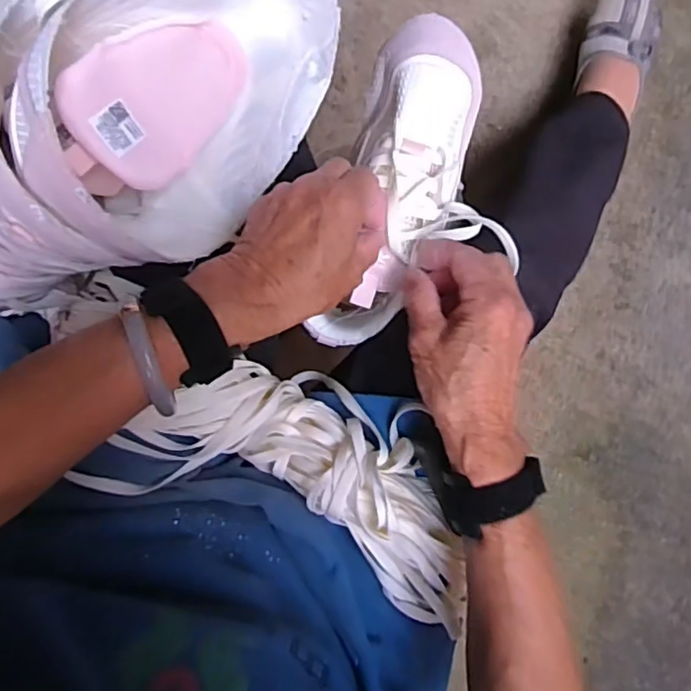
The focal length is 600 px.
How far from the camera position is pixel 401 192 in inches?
15.89

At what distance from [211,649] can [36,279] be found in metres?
0.321

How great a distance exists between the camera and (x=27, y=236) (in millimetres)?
390

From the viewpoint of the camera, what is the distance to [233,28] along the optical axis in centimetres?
37.8

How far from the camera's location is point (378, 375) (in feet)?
1.484

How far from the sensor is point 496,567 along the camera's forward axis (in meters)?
0.331

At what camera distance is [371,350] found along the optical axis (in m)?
0.467

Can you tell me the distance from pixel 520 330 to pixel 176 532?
0.255m

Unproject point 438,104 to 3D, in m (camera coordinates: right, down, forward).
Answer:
(0.063, -0.164, 0.410)

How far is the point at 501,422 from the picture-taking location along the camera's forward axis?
13.60 inches

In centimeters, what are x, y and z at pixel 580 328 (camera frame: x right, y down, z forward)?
(31.9, -2.3, 82.2)

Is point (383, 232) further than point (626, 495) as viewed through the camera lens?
No

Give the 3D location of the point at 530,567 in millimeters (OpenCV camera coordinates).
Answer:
(101, 122, 331)

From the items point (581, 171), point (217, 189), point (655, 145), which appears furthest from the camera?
point (655, 145)

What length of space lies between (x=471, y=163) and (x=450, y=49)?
0.396 metres

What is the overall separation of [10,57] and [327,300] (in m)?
0.218

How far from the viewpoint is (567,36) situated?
767 mm

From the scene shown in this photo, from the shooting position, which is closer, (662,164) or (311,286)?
(311,286)

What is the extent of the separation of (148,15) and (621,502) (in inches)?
32.88

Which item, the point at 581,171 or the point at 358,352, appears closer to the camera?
the point at 358,352

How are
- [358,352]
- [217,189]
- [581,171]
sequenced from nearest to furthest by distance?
[217,189] < [358,352] < [581,171]

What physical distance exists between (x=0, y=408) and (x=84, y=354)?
0.139 ft

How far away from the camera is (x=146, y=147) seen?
375 mm
